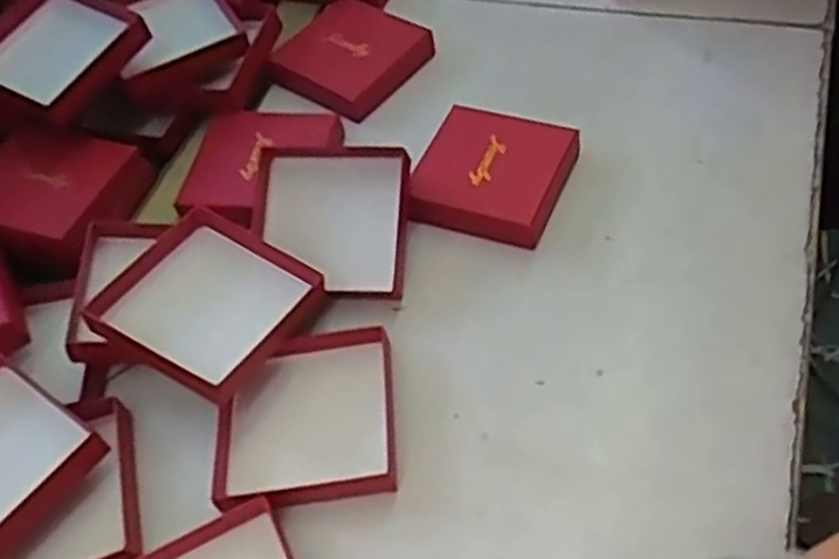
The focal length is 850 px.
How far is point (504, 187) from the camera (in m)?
0.54
